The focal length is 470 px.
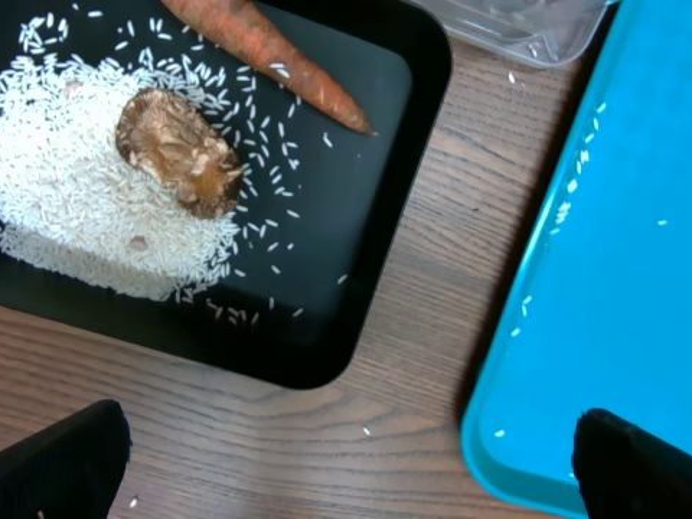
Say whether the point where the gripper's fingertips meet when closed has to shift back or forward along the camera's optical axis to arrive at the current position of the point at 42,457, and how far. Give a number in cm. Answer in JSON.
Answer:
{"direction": "back", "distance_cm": 2.4}

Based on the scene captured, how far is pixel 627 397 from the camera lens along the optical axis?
0.286 meters

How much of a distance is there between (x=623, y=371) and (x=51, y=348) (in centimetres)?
33.7

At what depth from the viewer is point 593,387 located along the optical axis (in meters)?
0.283

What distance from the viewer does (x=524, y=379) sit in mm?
280

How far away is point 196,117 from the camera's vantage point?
0.228 m

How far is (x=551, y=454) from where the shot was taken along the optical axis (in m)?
0.290

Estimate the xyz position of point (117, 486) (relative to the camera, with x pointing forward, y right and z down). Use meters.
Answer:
(0.094, -0.046, 0.046)

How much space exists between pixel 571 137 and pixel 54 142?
27.3cm

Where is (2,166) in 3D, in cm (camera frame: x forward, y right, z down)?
(24.3, -17.8, -4.8)

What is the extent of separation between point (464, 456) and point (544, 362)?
7.3cm

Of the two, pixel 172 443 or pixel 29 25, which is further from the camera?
pixel 172 443

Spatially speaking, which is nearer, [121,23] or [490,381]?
[121,23]

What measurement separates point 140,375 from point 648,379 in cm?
30.5

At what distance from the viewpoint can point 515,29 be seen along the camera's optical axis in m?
0.242

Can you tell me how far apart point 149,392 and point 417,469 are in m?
0.168

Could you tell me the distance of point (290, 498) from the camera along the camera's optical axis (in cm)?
28.8

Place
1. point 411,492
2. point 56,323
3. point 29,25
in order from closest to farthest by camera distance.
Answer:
point 29,25 < point 56,323 < point 411,492

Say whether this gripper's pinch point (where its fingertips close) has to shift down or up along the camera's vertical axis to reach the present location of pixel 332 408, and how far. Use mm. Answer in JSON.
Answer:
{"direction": "down", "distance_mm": 55}

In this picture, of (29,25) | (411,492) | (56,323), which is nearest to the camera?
(29,25)

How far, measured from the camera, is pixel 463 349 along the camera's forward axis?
10.90 inches

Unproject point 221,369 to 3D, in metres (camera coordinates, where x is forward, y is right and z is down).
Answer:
(0.271, -0.072, 0.064)

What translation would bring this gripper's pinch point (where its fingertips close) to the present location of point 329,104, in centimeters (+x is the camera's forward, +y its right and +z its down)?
(13.8, -0.9, -11.1)

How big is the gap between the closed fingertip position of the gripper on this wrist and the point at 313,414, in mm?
194

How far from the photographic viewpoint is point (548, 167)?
261 mm

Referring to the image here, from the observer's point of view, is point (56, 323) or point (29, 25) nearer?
point (29, 25)

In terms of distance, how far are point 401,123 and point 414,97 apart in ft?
0.048
